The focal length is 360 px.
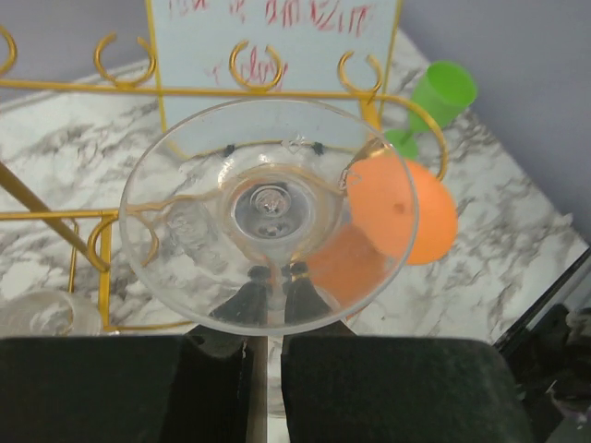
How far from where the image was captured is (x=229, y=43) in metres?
0.489

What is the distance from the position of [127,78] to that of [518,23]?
69.7cm

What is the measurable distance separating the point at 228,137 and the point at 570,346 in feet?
1.928

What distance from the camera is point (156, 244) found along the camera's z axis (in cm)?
10.4

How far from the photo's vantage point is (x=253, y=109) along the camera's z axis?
12.7cm

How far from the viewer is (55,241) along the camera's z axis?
483mm

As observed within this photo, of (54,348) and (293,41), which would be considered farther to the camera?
(293,41)

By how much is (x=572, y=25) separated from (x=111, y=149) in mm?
769

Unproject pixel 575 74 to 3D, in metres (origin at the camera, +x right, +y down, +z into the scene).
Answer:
(0.479, -0.262, 0.618)

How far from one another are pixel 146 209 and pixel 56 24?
1.808 feet

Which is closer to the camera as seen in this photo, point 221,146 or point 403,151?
point 221,146

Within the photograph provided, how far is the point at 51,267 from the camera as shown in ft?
1.542

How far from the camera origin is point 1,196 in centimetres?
48.7

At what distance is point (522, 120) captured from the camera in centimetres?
72.3

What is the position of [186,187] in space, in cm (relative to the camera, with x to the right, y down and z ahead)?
(-3.7, -1.3, 11.8)

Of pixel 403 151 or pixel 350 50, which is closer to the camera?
pixel 350 50

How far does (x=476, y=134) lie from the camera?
740mm
